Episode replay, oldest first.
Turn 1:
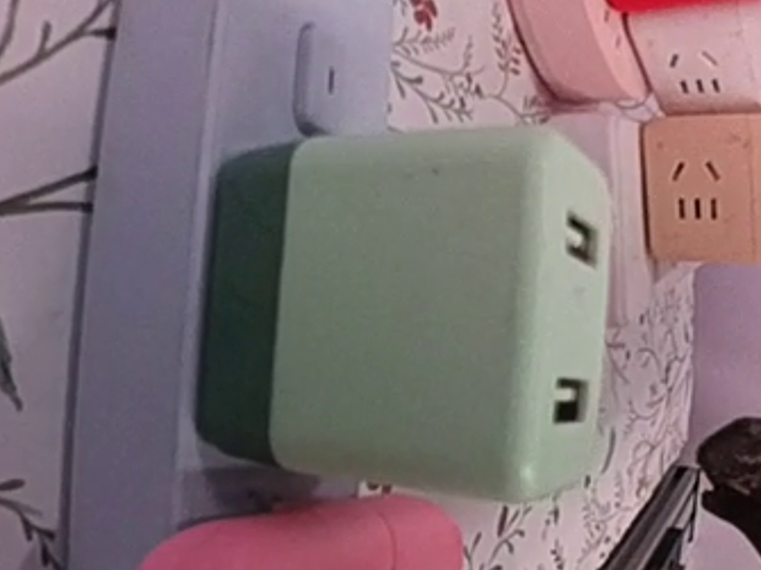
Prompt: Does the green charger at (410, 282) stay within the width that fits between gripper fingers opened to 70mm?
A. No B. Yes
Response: B

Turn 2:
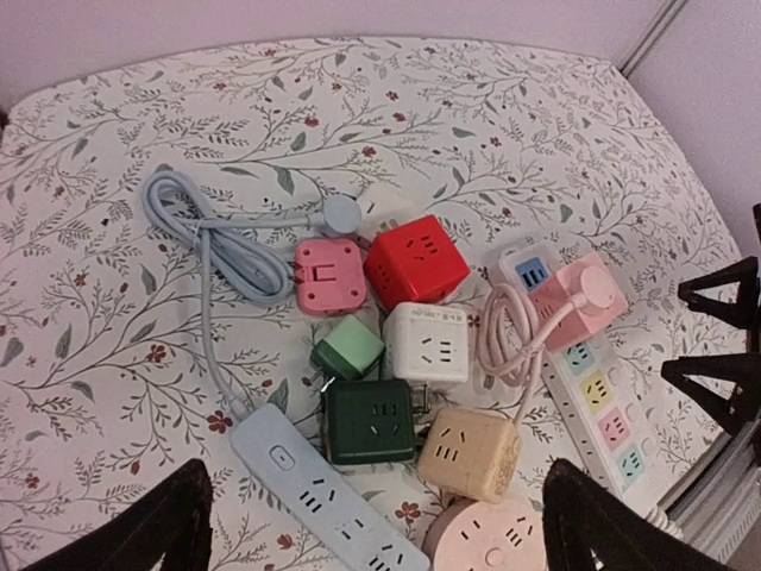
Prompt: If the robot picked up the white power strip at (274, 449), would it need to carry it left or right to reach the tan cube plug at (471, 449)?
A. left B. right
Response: B

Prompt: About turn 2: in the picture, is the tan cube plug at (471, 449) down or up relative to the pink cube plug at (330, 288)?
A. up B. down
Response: B

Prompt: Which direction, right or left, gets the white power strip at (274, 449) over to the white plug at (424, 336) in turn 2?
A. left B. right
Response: B

